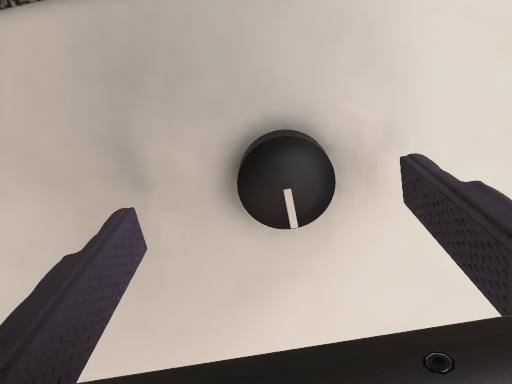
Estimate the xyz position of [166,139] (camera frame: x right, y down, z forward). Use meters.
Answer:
(-0.050, -0.029, 0.237)

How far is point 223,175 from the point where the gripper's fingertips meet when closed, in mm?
46

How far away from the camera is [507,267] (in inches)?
4.48

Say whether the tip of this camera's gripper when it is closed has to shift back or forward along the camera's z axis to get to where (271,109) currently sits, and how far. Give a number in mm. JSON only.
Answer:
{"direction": "forward", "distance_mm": 22}

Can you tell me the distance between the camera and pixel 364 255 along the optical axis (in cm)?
25.9

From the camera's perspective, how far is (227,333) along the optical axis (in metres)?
0.28

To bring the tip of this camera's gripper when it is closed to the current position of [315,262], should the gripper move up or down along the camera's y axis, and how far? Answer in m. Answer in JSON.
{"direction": "down", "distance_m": 0.037}

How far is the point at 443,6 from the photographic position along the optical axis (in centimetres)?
21.2

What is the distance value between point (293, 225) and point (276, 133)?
0.05 m

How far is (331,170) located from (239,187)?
0.160 ft

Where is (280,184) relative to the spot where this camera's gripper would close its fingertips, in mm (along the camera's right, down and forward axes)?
(7, -10, 10)

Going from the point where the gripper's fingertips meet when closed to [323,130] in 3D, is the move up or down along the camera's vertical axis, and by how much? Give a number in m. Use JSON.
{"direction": "up", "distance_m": 0.040}

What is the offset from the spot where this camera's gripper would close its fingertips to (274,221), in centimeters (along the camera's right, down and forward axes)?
(0.4, 1.0, 2.0)

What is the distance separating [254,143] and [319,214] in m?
0.05

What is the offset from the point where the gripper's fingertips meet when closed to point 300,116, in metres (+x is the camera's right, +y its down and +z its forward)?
(0.018, -0.047, 0.023)

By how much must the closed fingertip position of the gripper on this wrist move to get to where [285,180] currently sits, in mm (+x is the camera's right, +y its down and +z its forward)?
(9, -12, 9)

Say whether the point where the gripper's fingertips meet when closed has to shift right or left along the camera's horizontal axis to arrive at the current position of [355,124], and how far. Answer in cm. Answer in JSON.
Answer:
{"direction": "right", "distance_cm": 4.8}

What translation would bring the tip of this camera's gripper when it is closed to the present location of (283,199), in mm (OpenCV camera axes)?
(8, -2, 13)

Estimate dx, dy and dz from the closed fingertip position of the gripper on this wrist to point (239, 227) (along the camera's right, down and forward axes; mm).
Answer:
(-16, 15, 46)

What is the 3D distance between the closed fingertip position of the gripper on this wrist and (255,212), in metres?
0.02
